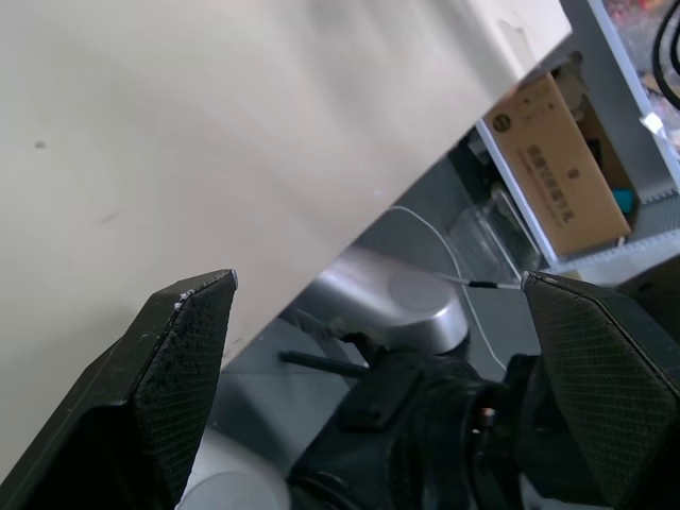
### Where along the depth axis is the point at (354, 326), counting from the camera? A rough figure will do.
Roughly 40 cm

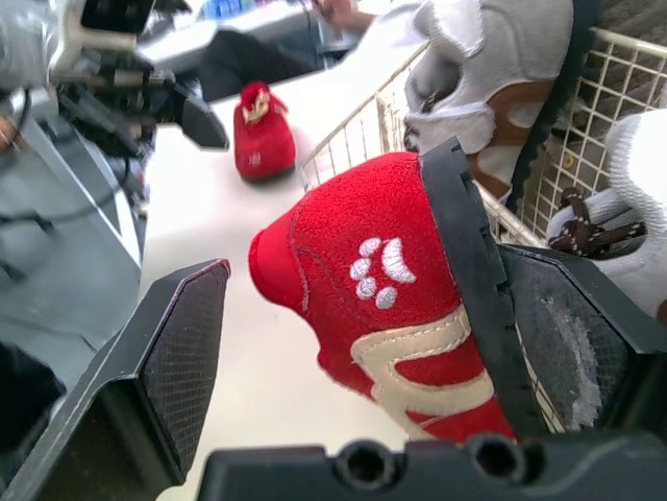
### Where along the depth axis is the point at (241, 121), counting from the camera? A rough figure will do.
Roughly 50 cm

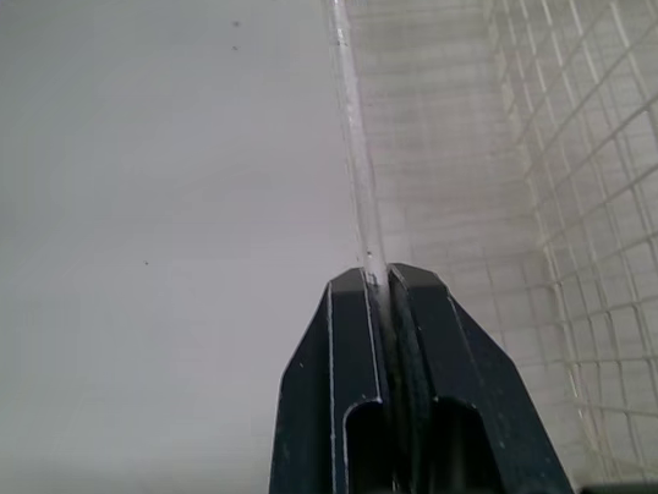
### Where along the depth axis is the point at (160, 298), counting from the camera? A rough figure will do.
Roughly 19 cm

